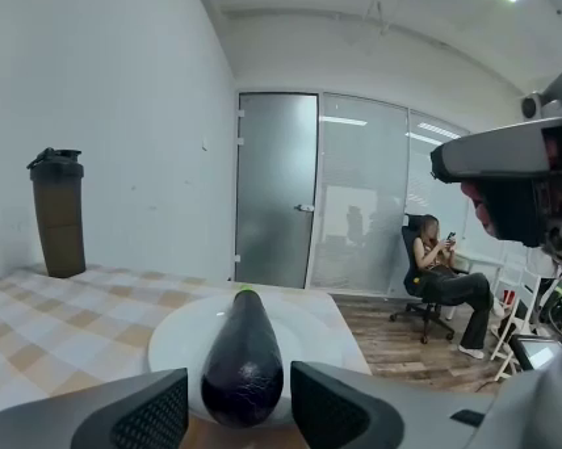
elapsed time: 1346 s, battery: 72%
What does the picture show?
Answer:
A gripper is positioned around an eggplant on a white plate on a checkered tablecloth, with a person sitting in an office chair in the background.
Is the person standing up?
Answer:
No, the person is sitting in a chair.
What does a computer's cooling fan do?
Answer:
It moves air to carry heat away from the computer's components.
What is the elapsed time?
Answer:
1346 s
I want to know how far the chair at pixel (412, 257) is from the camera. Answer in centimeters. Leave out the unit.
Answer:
184.8
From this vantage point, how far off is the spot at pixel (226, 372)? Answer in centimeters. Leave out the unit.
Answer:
7.5
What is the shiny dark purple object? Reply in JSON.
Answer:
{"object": "eggplant"}
